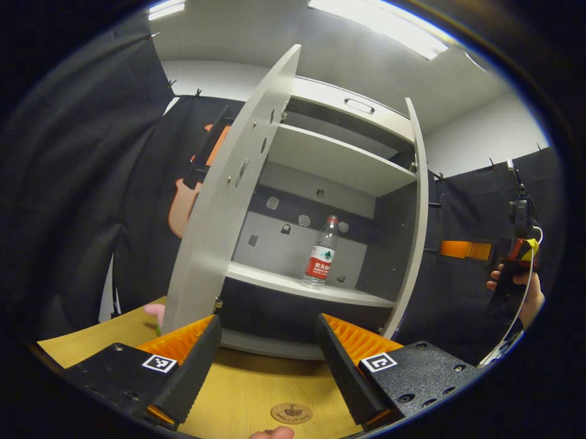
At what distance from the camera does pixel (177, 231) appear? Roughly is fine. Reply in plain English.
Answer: Looks like 750 millimetres.
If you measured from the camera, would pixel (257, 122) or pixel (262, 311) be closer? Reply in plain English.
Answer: Pixel (257, 122), by the look of it.
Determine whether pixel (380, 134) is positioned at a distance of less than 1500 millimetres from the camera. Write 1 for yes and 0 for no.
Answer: 1
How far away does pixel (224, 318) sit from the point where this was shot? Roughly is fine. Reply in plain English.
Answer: Depth: 490 millimetres.
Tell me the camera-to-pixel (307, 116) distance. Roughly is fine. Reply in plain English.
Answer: I'd estimate 619 millimetres.
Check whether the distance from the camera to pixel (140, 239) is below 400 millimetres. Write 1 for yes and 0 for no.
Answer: 0
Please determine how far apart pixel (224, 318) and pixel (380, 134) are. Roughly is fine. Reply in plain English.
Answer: Roughly 868 millimetres.
